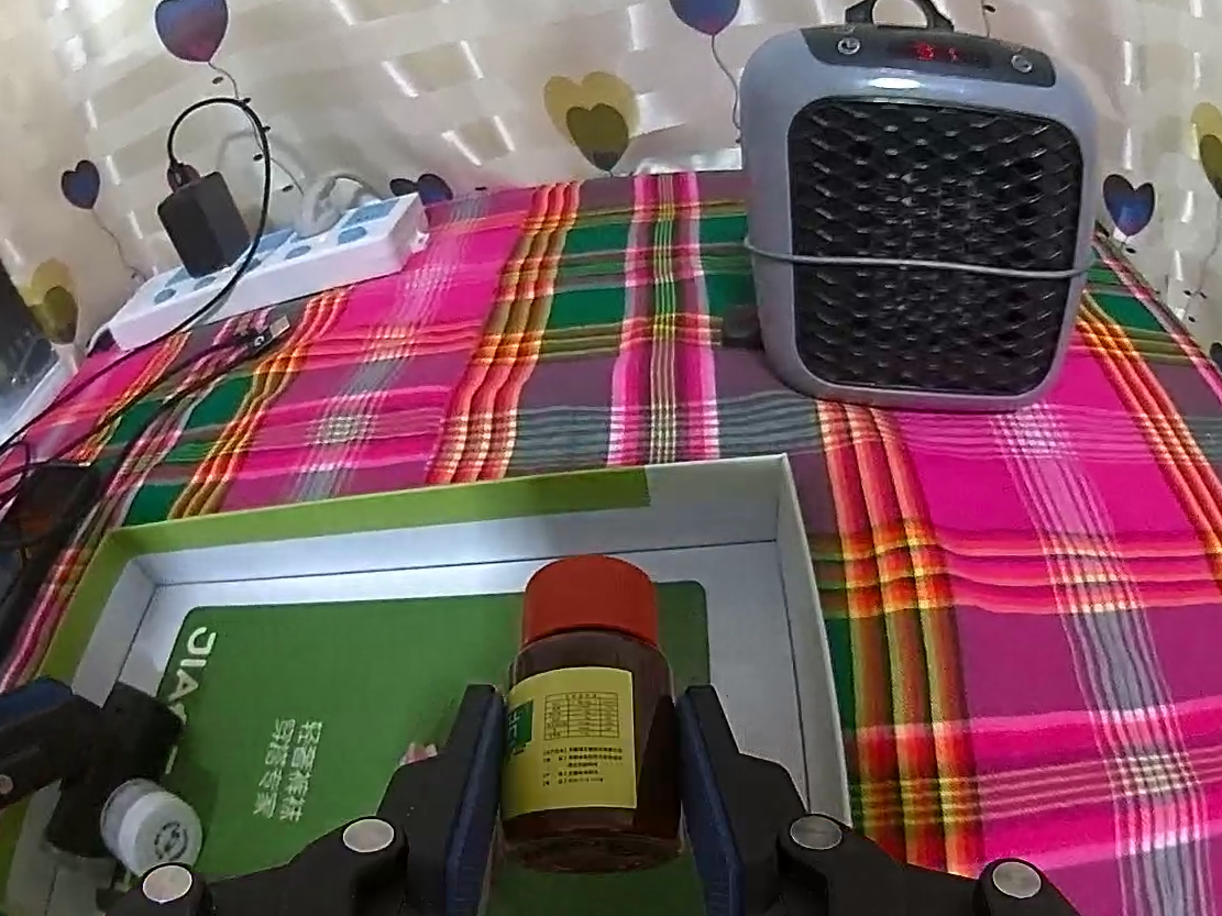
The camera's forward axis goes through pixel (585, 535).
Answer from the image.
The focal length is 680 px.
Q: Give the position of the brown bottle in the camera frame (x right, y down, z forward), in cm.
A: 0.1, 3.7, 10.0
Q: What would the coordinates of the grey fan heater be in the camera's reference frame (x right, y down, z forward), in cm?
A: 9.5, -10.3, 15.3
